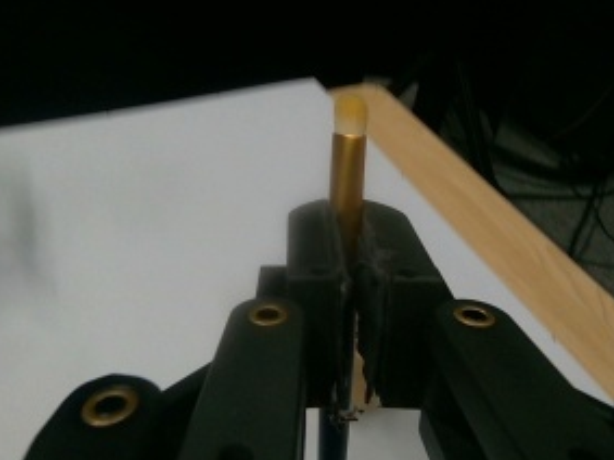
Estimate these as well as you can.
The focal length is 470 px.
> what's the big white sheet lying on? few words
On a light wooden surface
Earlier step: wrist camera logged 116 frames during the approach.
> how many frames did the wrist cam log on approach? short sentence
It logged 116 frames during the approach.
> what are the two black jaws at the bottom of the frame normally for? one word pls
Gripping
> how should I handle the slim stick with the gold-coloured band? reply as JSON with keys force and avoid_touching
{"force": "light", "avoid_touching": "pale tip"}
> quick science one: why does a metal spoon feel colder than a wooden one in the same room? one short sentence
Metal conducts heat away from your hand faster than wood does.
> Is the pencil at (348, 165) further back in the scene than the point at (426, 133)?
No.
